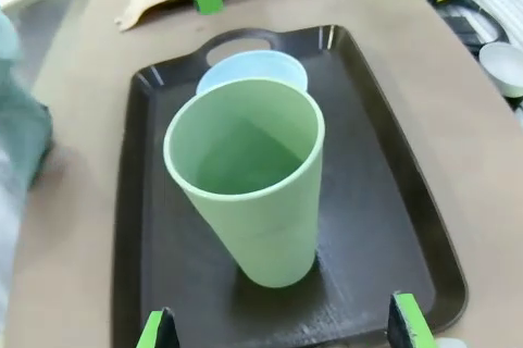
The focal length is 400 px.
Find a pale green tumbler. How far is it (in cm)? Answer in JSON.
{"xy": [245, 144], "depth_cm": 27.1}
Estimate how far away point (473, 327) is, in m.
0.273
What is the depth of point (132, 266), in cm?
34.9
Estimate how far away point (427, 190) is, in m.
0.319
